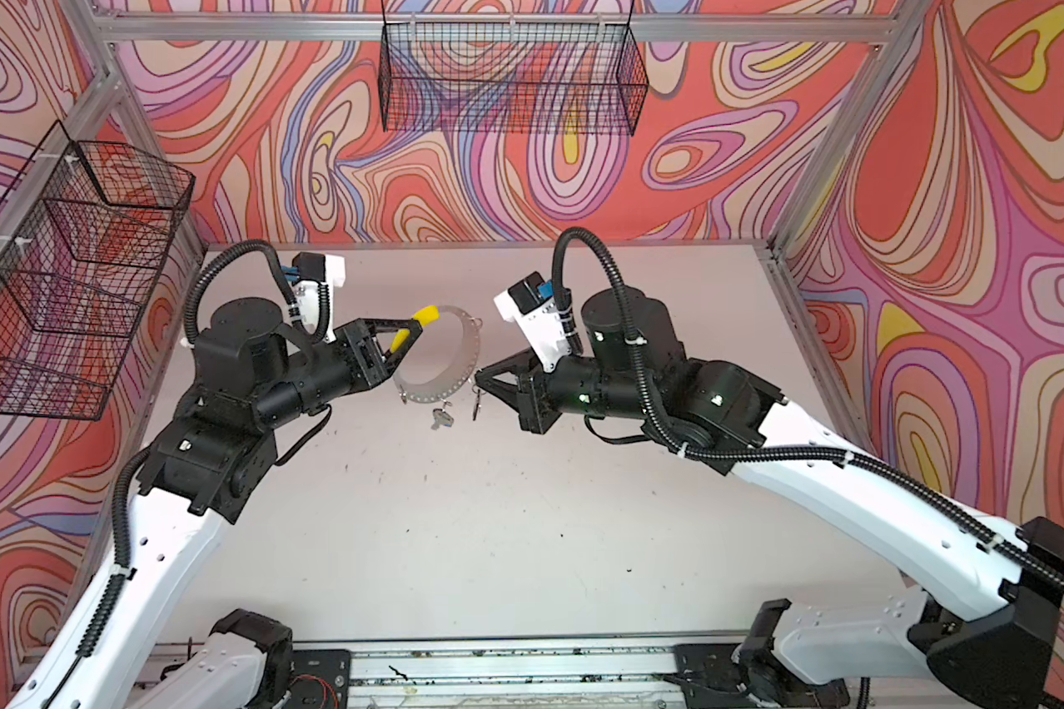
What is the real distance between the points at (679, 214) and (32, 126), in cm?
109.5
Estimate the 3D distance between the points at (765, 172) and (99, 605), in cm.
120.1
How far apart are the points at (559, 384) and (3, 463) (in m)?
0.682
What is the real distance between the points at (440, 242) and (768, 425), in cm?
88.0
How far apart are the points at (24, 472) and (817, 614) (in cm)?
94.2
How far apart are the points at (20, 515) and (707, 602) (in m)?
0.898
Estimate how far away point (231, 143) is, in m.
1.101
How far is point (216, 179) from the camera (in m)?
1.155
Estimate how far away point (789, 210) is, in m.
1.232
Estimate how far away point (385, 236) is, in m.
1.275
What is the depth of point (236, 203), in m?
1.198
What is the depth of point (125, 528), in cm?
43.7
